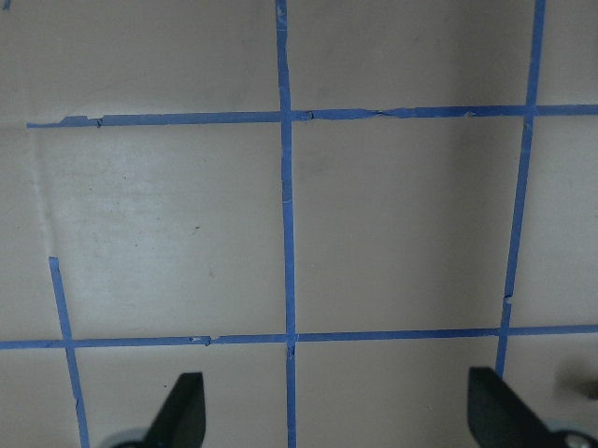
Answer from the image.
- distance between pixel column 250, row 35 and pixel column 181, row 132 (cm): 11
- distance between pixel column 557, row 430 and pixel column 522, row 122 (cm): 38
- distance between pixel column 519, row 219 and pixel column 163, row 345 (cm): 41
- pixel column 163, row 345 depth value (cm): 49
